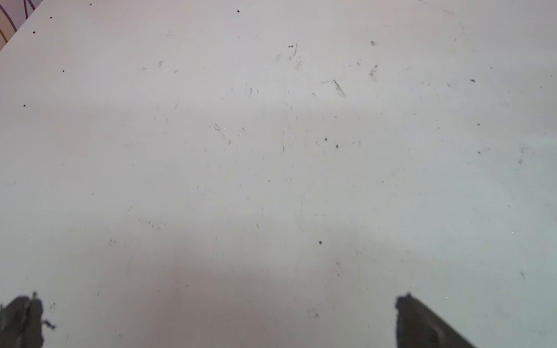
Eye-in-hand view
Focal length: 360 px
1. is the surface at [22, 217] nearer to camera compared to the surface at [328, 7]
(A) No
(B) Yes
(B)
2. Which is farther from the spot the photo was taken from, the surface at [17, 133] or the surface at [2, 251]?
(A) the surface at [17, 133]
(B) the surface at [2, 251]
(A)
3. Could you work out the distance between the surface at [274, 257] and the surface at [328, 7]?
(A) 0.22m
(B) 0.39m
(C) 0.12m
(A)
